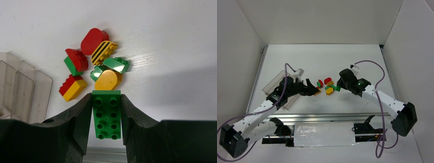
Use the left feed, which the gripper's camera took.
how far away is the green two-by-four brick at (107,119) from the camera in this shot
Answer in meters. 0.150 m
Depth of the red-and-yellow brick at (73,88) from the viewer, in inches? 12.8 in
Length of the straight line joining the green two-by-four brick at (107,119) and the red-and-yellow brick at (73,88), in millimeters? 197 mm
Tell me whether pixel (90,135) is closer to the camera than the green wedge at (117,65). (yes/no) no
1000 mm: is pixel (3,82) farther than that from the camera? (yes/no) no
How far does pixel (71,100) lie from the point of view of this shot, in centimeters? 37.2 cm
